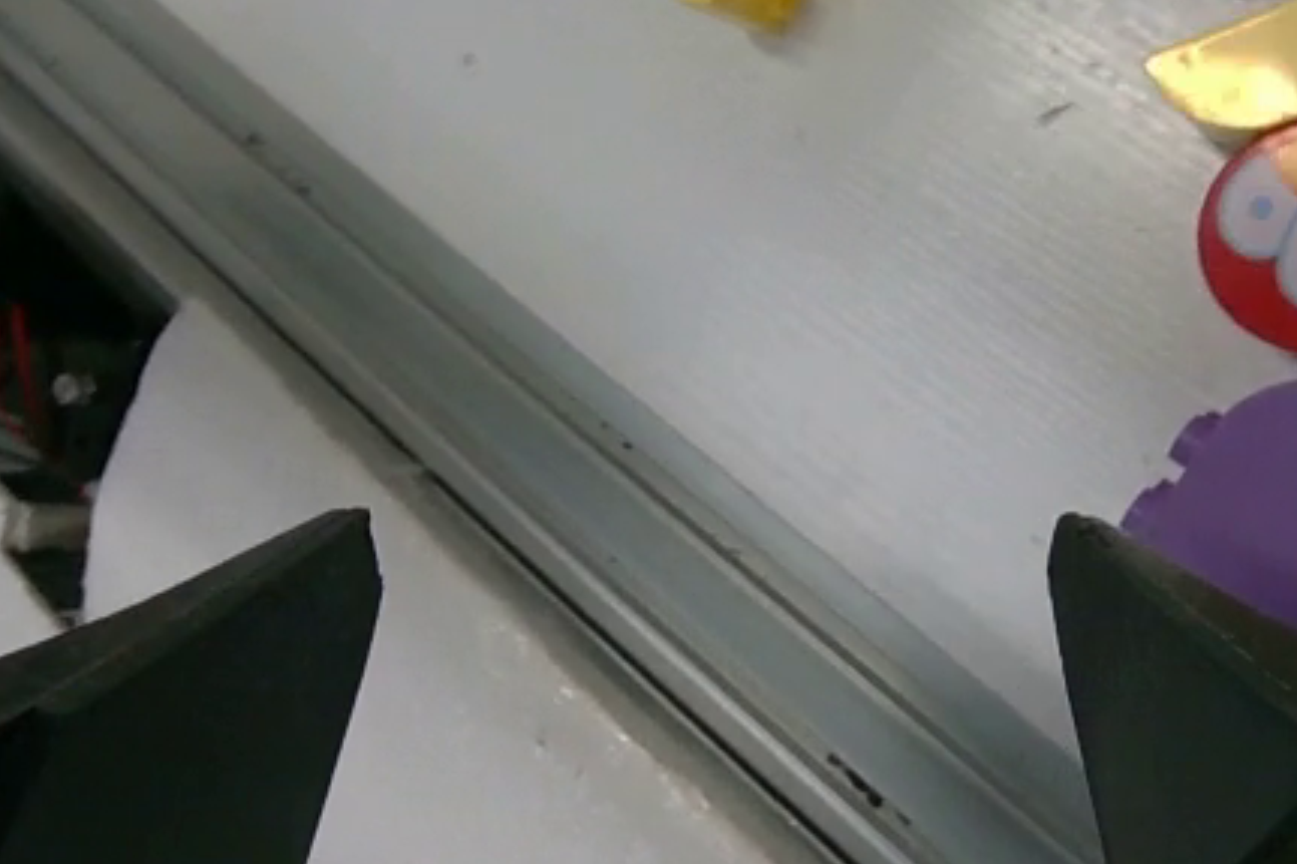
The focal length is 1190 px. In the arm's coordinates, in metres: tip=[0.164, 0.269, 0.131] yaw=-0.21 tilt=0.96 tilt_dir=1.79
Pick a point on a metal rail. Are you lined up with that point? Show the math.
Metal rail: pixel (952, 808)
Where the gripper would land if it went straight down: (1014, 469)
Gap right in the image ≈ -0.017 m
Gap up in the image ≈ -0.079 m
Image right, in the arm's axes = (cos(yaw), sin(yaw)) = (cos(-0.21), sin(-0.21)) = (0.978, -0.208)
Image up, in the arm's axes = (-sin(yaw), cos(yaw)) = (0.208, 0.978)
Move = gap right × image right + gap up × image up = -0.017 × (0.978, -0.208) + (-0.079) × (0.208, 0.978) = (-0.033, -0.074) m
Goal = tip + move = (0.164, 0.269) + (-0.033, -0.074) = (0.131, 0.195) m
Length of the move = √((-0.033)² + (-0.074)²) = 0.081 m
Lined up (within 0.02 m)? 0.081 ≥ 0.02, so no
